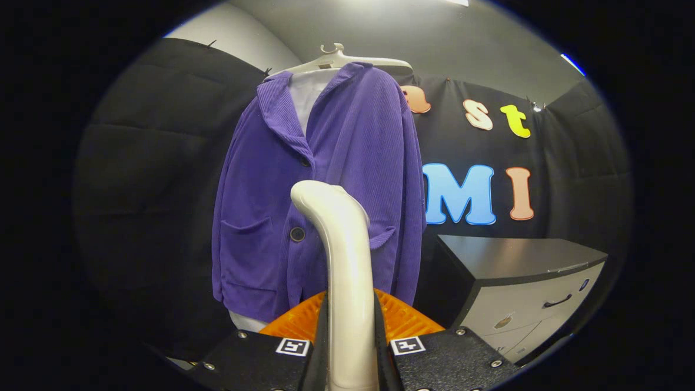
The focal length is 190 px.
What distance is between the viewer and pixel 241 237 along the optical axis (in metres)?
0.282

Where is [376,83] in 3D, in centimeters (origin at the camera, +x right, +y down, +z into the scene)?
(5.2, -23.9, 29.7)

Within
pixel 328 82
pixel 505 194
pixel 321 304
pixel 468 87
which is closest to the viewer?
pixel 321 304

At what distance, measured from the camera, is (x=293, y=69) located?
382mm

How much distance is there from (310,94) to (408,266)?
0.399 m

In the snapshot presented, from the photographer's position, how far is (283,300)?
0.230 meters

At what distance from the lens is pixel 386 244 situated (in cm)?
24.1

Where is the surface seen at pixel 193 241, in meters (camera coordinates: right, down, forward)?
(-0.685, 0.219, 0.630)

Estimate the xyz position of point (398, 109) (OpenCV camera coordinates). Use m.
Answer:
(0.085, -0.167, 0.288)

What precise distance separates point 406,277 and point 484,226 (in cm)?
67.0

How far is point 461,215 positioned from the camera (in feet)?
2.358

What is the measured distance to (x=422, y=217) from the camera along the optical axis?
0.277 meters

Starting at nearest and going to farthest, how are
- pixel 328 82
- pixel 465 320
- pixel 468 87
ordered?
pixel 465 320 → pixel 328 82 → pixel 468 87

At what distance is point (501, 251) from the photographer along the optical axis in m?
0.293

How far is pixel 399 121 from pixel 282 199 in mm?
232

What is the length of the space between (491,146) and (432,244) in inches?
24.73

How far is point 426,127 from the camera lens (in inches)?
32.71

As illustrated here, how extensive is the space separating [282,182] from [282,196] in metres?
0.026

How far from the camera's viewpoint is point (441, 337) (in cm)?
5.4

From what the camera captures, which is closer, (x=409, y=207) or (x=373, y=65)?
(x=409, y=207)

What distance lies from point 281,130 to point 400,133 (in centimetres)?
18.6

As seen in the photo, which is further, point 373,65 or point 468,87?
point 468,87

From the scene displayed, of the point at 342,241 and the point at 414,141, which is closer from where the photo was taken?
the point at 342,241
